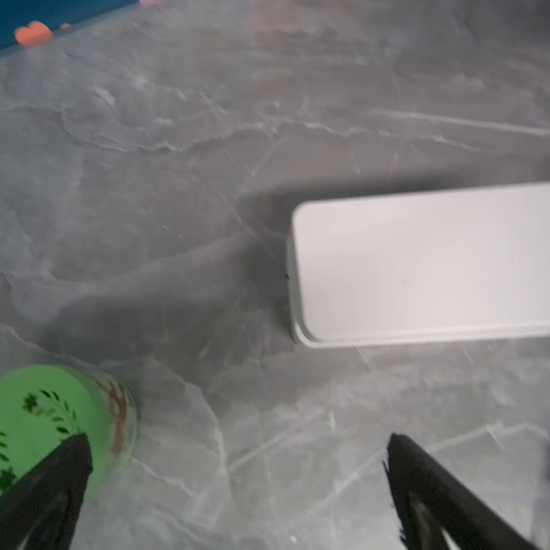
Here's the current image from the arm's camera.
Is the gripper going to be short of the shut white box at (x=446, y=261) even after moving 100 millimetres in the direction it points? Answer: nope
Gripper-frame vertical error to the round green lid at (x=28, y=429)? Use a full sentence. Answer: In the tool frame, the vertical correction needed to align with the round green lid at (x=28, y=429) is 1.4 inches down.
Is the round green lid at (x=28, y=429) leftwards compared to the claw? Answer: yep
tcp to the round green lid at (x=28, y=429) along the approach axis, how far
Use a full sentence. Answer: Along the tool axis, the round green lid at (x=28, y=429) sits beyond the tool tip by 1.4 inches.
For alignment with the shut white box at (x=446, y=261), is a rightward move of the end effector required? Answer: yep
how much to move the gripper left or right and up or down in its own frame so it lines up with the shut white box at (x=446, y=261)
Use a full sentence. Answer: To line the gripper up with the shut white box at (x=446, y=261) in its own frame, it should move 3.7 inches right and 1.1 inches up.
